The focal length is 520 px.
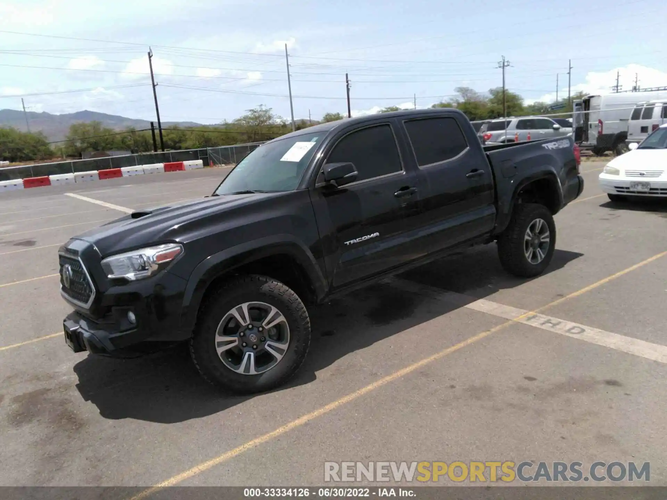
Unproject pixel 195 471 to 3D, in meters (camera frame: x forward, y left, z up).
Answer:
(2.91, 0.78, -1.25)

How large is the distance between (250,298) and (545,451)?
206 centimetres

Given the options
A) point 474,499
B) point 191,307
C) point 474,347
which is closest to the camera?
point 474,499

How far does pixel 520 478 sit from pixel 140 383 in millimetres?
2808

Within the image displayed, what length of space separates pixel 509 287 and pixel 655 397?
2.38 meters

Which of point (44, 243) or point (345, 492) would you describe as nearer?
point (345, 492)

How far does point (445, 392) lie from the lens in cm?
352

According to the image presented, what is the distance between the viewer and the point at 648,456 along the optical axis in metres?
2.76

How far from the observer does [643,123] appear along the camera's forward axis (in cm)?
1861

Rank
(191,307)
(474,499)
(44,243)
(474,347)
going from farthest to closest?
(44,243), (474,347), (191,307), (474,499)

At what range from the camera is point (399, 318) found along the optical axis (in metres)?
4.95

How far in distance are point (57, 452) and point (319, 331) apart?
232 centimetres

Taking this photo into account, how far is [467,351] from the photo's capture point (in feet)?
13.5

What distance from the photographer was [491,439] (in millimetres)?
2984

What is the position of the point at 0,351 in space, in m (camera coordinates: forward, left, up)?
(4.87, 3.15, -0.96)

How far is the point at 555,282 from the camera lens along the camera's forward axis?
5.66 m

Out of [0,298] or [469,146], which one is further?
[0,298]

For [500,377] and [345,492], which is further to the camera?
[500,377]

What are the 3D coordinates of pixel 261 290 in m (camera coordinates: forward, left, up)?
(3.64, 0.51, -0.29)

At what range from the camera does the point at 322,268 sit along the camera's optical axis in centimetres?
402

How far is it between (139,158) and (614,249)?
111 feet

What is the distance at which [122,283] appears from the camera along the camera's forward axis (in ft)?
10.9

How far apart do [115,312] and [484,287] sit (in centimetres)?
385
